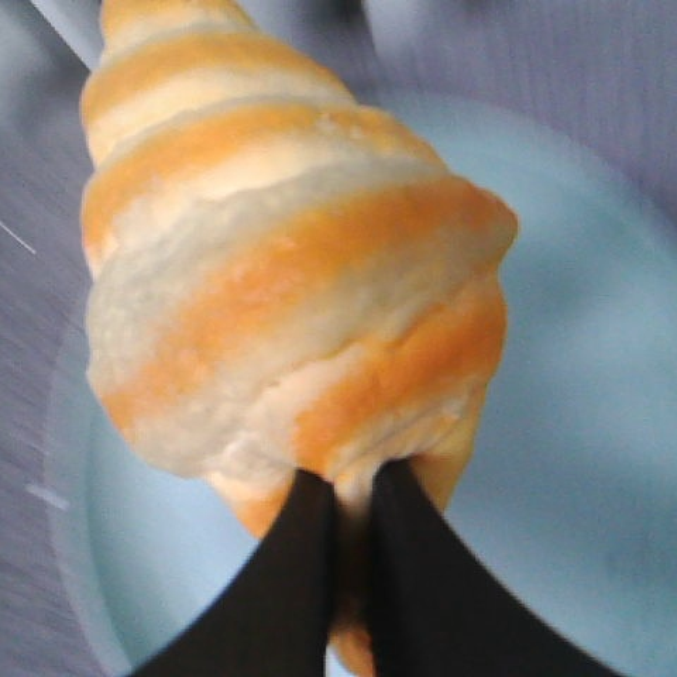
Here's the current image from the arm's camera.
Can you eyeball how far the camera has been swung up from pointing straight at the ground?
21°.

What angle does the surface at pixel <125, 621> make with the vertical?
41°.

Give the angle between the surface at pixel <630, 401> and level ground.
18°.

